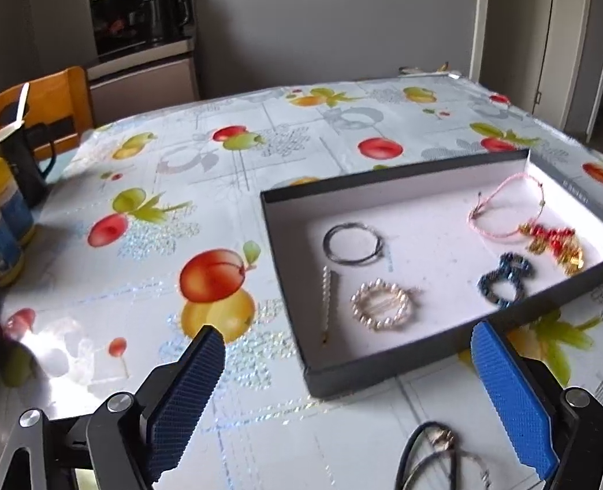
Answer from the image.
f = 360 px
Subtracting the depth of point (134,385) from that of the worktop located at (291,152) gives twenty-one centimetres.
From the look of it, the shallow dark tray located at (378,375) is twenty centimetres from the camera.
When point (309,152) and point (535,112) are compared by camera distance, the farther is point (535,112).
The scene depth at point (208,166) is forty-three centimetres.
When point (424,341) and point (571,398) are compared by camera distance, the farther is point (424,341).
